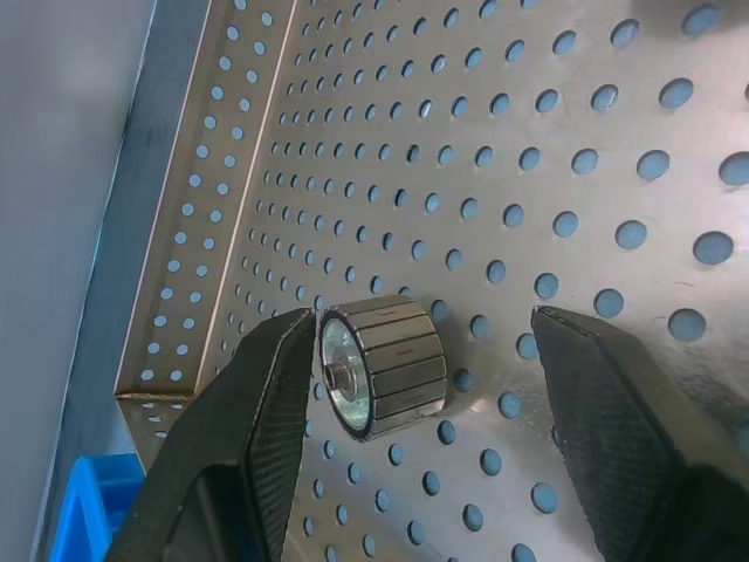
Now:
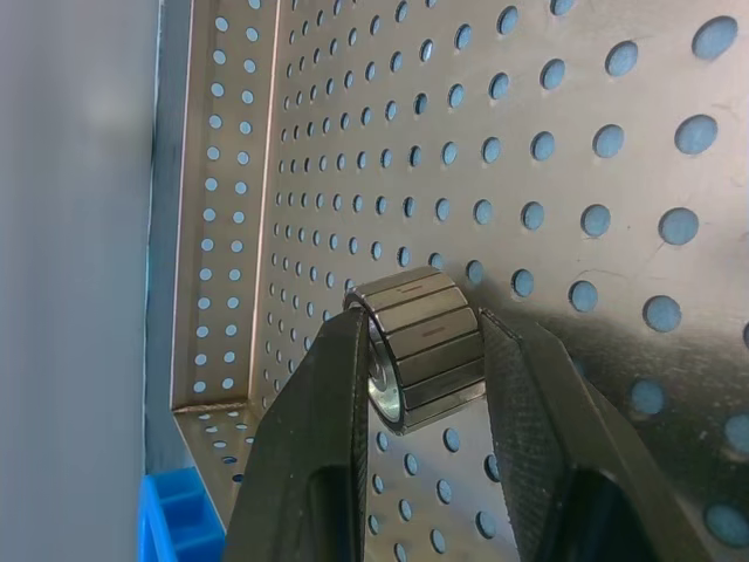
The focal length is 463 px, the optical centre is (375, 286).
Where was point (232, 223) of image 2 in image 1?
[208, 220]
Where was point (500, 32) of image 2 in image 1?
[491, 112]
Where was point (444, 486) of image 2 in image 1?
[382, 495]
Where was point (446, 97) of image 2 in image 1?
[436, 154]
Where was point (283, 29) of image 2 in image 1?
[290, 50]
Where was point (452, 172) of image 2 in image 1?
[432, 220]
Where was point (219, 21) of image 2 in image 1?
[230, 30]
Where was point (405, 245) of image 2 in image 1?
[379, 274]
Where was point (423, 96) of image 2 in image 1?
[415, 147]
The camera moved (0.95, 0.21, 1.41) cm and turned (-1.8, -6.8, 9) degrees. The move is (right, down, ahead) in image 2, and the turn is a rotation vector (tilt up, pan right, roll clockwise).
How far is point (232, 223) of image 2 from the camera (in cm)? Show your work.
In image 1: (208, 220)
Lens distortion: small
Without the rotation = (208, 220) rotated by (1.8, 6.8, -9) degrees = (258, 230)
Parallax in x = 258 - 232 = 26 px
Pixels from centre = 258 - 375 = -117 px
Depth = (focal length * move right - pixels from centre * move ahead) / parallax = (463 * 0.95 - (-117) * 1.41) / 26 = (439.85 - (-164.97)) / 26 = 604.82 / 26 = 23.3 cm
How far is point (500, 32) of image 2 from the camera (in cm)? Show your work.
In image 1: (491, 112)
Lens distortion: small
Without the rotation = (491, 112) rotated by (1.8, 6.8, -9) degrees = (521, 68)
Parallax in y = 68 - 32 = 36 px
Pixels from centre = 68 - 286 = -218 px
Depth = (focal length * move down - pixels from centre * move ahead) / parallax = (463 * 0.21 - (-218) * 1.41) / 36 = (97.23 - (-307.38)) / 36 = 404.61 / 36 = 11.2 cm
